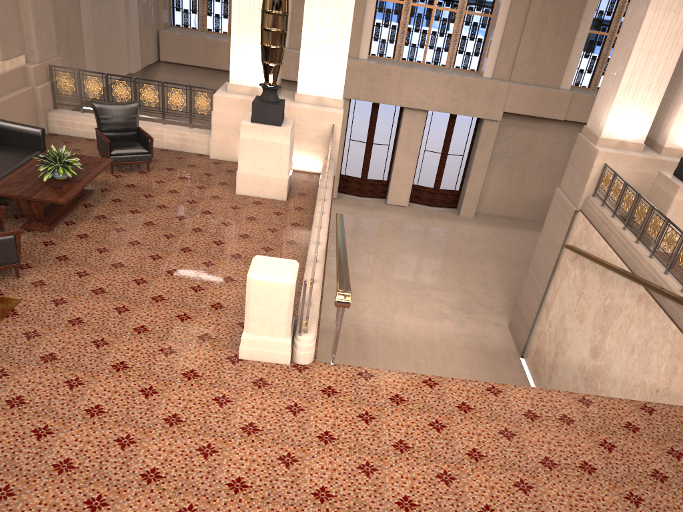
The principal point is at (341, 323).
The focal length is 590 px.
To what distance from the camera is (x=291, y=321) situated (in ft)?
16.0

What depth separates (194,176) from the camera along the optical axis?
846cm

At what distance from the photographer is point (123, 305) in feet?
18.0

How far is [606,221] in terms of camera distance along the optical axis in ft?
28.3

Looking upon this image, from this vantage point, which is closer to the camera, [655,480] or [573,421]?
[655,480]

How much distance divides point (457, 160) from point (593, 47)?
432cm

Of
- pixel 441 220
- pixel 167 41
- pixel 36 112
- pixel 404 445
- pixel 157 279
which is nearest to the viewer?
pixel 404 445

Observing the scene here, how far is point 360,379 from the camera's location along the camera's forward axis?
5026 mm

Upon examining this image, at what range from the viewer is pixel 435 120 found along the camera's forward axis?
51.7ft

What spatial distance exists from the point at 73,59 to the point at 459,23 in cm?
946

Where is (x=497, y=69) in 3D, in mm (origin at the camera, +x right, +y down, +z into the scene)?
(3965, -6435, 14895)

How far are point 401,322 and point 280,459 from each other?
25.1ft

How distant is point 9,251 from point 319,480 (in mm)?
3655

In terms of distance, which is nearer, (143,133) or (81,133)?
(143,133)

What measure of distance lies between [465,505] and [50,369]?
3.30 metres

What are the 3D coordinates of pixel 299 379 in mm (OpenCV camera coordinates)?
(-349, 465, 4919)

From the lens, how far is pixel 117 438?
13.5 feet

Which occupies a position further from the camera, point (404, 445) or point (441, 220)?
point (441, 220)

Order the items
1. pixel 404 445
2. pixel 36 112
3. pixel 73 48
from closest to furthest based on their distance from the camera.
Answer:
pixel 404 445 < pixel 36 112 < pixel 73 48

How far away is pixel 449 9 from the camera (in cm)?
1473

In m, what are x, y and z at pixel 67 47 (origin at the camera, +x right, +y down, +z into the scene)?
(-4.61, -4.63, 9.86)

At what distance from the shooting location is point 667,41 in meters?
8.41

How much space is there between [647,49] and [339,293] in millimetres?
6940
